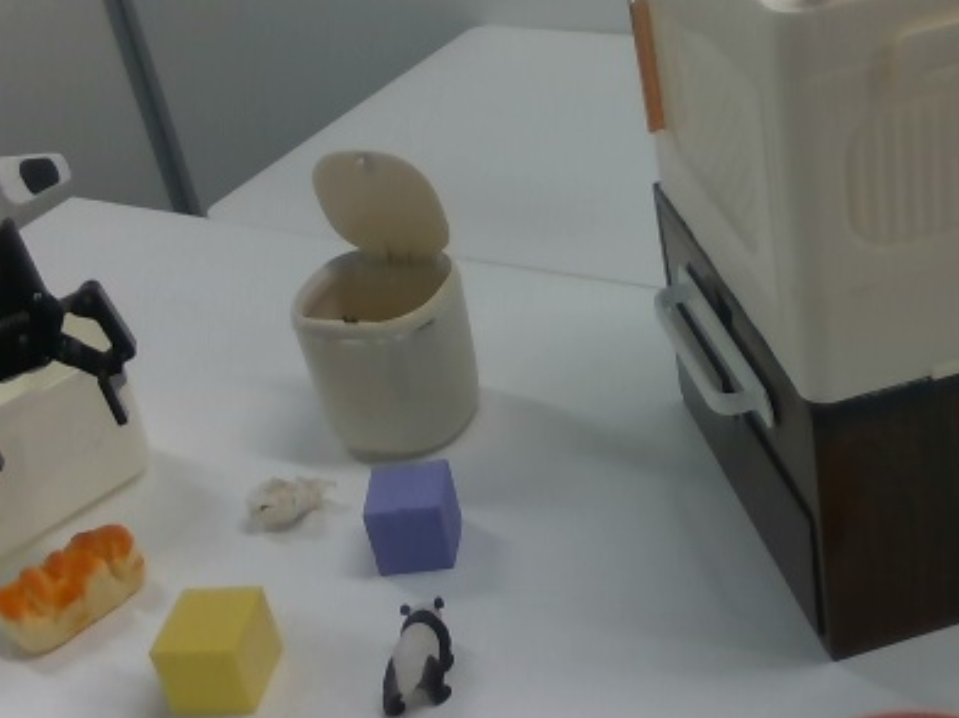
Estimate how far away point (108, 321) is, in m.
1.057
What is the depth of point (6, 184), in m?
1.010
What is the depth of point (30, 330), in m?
1.040
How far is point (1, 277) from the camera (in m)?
1.008
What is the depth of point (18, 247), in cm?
102.4
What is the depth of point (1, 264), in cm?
100.8
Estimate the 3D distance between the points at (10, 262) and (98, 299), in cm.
6.5
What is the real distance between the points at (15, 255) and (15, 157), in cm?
6.8
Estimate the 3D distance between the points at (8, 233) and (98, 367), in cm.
11.3
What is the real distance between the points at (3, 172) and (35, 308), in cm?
9.7
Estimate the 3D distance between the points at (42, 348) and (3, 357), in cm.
2.8
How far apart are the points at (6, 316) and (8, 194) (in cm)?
8.7
